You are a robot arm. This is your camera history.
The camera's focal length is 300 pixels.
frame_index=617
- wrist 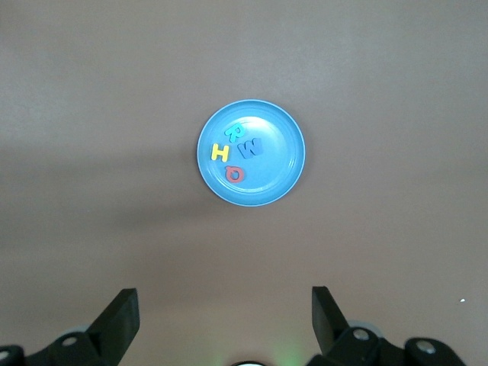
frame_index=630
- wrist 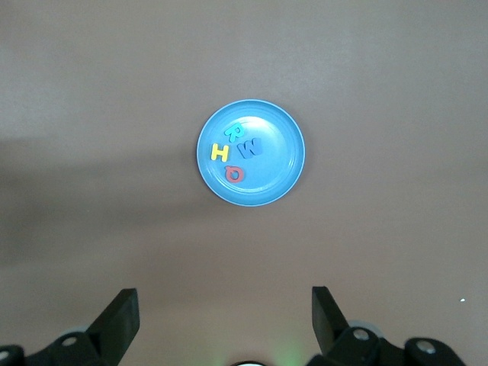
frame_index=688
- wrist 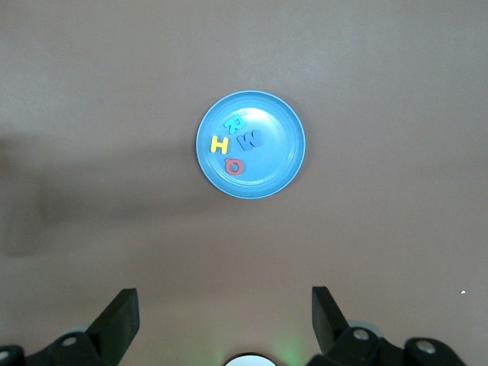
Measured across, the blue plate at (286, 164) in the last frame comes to 19.9 centimeters.
